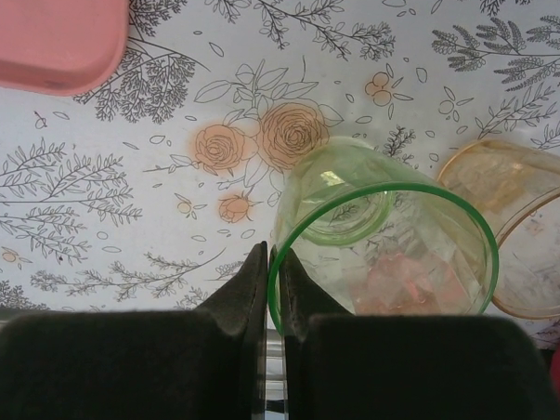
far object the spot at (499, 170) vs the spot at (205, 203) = spot at (205, 203)
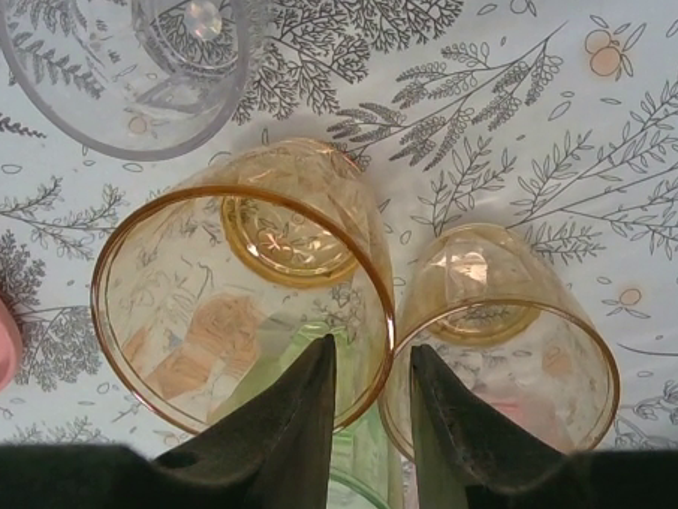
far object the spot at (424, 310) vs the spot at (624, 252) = spot at (624, 252)
